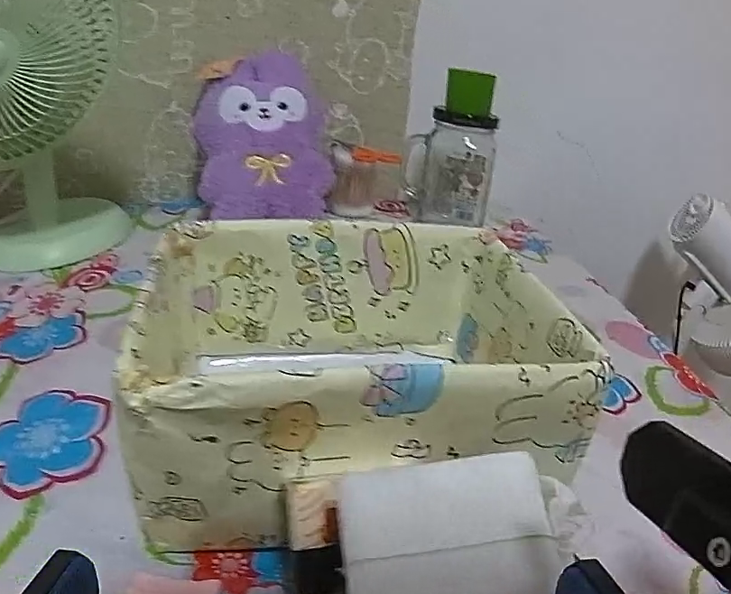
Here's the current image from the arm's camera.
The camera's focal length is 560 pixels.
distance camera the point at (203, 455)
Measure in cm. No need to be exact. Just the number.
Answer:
18
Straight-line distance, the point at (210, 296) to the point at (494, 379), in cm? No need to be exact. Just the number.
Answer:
19
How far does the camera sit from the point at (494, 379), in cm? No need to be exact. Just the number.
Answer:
20
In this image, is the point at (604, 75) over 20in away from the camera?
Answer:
Yes
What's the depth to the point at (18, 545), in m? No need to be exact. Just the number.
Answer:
0.20
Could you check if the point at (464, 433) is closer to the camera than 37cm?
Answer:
Yes
